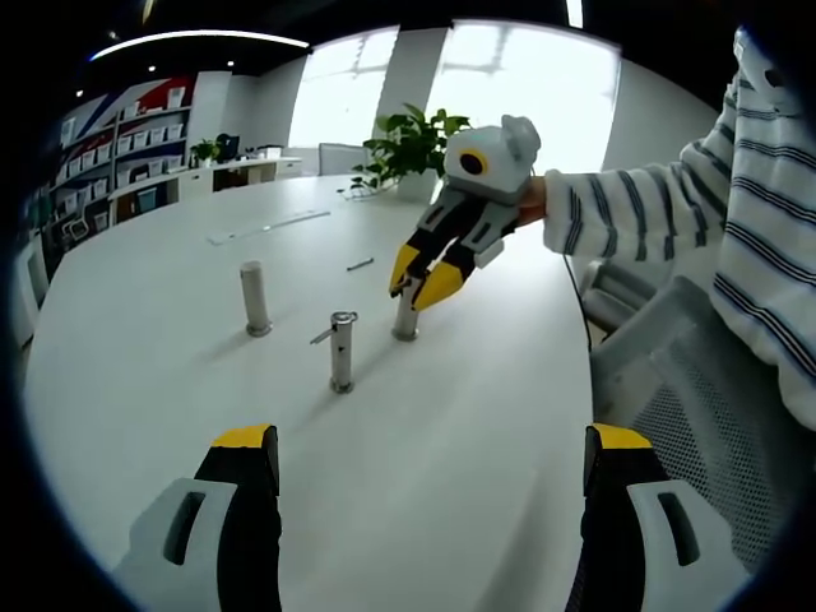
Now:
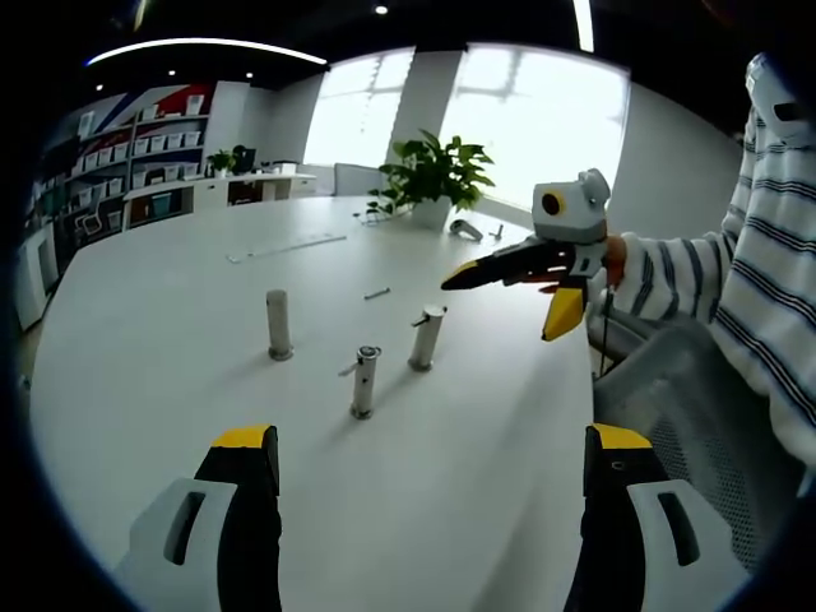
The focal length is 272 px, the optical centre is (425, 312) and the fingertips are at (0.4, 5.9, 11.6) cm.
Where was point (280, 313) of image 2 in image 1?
[255, 287]
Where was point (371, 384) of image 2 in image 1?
[349, 353]
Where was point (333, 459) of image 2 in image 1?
[316, 435]
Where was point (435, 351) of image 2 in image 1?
[419, 319]
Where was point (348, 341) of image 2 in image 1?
[328, 312]
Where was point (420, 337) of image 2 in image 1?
[402, 306]
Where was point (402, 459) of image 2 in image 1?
[386, 434]
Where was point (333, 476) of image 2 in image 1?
[313, 455]
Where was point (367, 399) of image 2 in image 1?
[346, 370]
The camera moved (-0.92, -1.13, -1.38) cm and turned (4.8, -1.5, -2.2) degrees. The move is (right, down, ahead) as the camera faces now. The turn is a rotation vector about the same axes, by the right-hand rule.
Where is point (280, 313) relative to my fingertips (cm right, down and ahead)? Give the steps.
In image 1: (255, 287)
Lens distortion: too large to triangulate
Depth by eye ≈ 21.0 cm
Right of the camera ≈ -12.5 cm
Down from the camera ≈ 0.1 cm
Offset = (right, down, depth) - fingertips = (-12.5, 0.1, 21.0) - (0.4, 5.9, 11.6) = (-12.9, -5.8, 9.4) cm
Between the fingers? no
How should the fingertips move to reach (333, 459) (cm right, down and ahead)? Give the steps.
In image 1: (316, 435)
Lens distortion: too large to triangulate
Depth by eye ≈ 16.1 cm
Right of the camera ≈ -6.5 cm
Down from the camera ≈ 10.2 cm
Offset = (right, down, depth) - fingertips = (-6.5, 10.2, 16.1) - (0.4, 5.9, 11.6) = (-6.9, 4.3, 4.5) cm
Between the fingers? no
